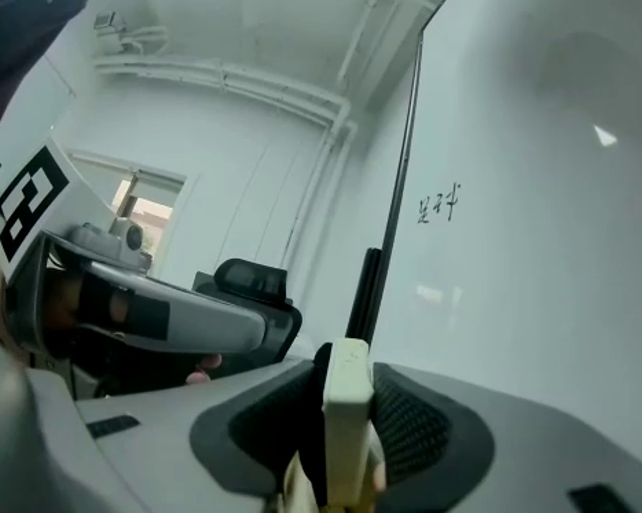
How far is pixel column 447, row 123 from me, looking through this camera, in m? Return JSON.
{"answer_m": 0.163}
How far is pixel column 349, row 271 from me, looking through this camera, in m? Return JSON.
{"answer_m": 1.412}
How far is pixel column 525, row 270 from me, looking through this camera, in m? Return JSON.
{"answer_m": 0.071}
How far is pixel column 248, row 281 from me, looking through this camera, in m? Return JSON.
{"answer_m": 0.895}
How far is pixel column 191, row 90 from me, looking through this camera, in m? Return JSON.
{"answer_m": 1.844}
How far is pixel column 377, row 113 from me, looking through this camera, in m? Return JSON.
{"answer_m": 2.226}
